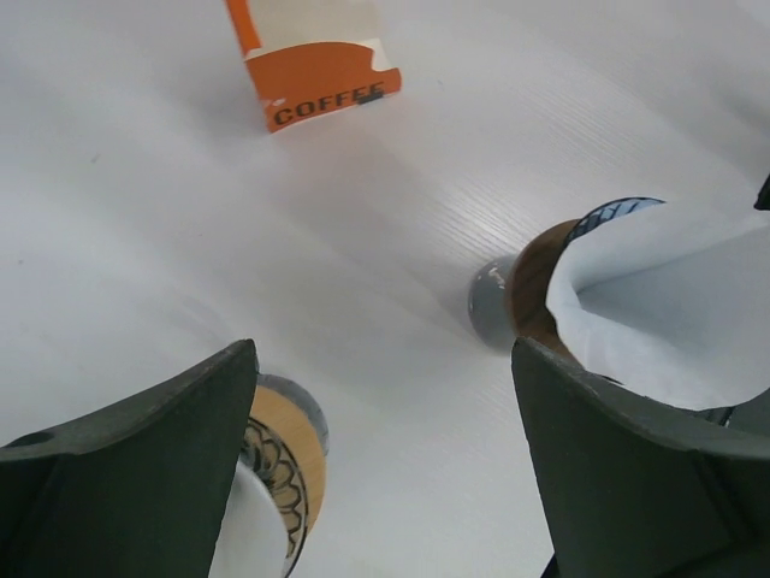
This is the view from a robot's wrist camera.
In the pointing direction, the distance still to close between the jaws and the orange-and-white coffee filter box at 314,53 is 24.8 centimetres.
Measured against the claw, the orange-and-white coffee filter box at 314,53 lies left.
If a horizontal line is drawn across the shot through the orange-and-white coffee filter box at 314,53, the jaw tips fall below it.
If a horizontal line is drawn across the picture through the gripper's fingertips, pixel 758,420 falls below it.
